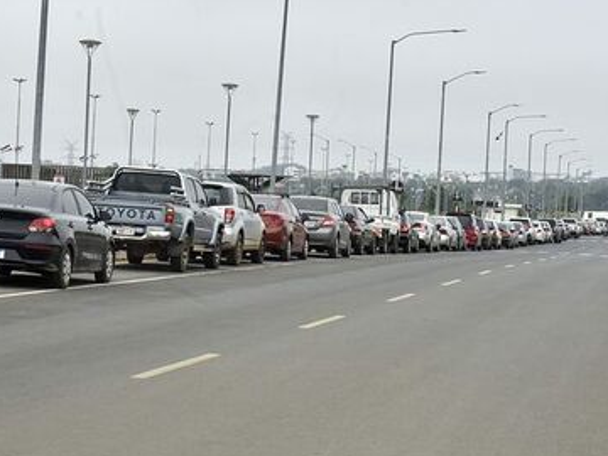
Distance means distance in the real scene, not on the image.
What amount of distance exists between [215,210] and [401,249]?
26.6 meters

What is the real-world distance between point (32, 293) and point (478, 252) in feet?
136

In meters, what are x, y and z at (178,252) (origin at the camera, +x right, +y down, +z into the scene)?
(-2.43, 0.47, 25.98)

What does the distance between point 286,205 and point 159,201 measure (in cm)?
1096

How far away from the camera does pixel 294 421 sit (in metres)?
9.08

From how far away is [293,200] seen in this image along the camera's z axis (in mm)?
41109

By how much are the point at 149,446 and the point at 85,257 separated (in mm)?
13402

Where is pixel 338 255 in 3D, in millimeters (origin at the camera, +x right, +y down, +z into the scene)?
(1072, 865, 42033)

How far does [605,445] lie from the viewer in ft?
29.2

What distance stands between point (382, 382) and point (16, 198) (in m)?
10.3

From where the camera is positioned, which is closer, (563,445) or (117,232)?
(563,445)

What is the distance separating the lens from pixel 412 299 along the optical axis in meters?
21.8

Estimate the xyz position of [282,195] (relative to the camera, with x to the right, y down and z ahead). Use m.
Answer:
(-0.59, -0.92, 37.90)

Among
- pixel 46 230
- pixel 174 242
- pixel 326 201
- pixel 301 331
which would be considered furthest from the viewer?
pixel 326 201

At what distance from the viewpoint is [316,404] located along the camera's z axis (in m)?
9.87

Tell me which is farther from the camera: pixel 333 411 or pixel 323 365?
pixel 323 365

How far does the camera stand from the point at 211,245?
2825 cm

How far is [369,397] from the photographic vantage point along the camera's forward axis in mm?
10357

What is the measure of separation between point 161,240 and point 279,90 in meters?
21.8

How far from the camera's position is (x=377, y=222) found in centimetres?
4847

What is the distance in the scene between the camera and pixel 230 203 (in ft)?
98.7

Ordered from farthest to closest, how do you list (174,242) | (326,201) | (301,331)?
1. (326,201)
2. (174,242)
3. (301,331)

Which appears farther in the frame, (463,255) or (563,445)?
(463,255)
